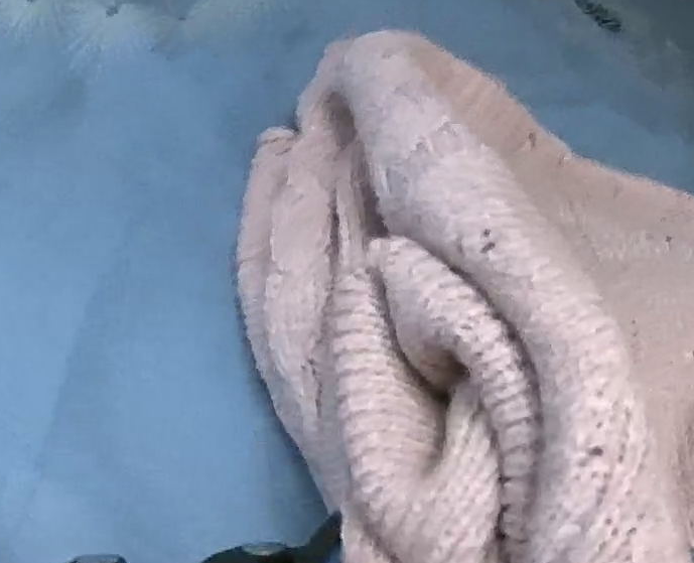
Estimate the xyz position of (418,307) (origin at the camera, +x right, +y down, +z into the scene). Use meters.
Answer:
(0.013, 0.005, 0.139)

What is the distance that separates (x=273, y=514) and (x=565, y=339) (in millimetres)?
80

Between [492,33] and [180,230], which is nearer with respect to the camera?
[180,230]

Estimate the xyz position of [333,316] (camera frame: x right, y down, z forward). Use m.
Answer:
(-0.003, 0.007, 0.152)

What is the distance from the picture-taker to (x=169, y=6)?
0.871 feet

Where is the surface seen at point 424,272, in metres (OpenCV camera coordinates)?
(0.015, -0.002, 0.143)

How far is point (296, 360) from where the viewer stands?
167 millimetres

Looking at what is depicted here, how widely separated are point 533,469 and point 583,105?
302mm

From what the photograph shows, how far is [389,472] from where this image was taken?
0.426ft

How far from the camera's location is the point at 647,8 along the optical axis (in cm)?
57.0

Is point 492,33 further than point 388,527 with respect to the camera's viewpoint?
Yes

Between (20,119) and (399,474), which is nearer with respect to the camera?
(399,474)

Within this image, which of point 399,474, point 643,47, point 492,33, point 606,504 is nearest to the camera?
point 606,504

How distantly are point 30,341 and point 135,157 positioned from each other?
0.070m

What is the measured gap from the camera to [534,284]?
0.129 m

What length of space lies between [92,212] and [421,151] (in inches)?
3.60

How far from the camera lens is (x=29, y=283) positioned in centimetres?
17.2

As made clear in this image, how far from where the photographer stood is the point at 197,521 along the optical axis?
15.5cm

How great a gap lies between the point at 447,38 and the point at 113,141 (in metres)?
0.194

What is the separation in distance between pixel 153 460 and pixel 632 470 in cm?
10.2

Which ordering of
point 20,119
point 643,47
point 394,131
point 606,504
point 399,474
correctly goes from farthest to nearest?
point 643,47 > point 20,119 > point 394,131 > point 399,474 > point 606,504

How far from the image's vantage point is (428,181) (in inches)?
6.03

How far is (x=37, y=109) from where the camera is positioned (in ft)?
0.680
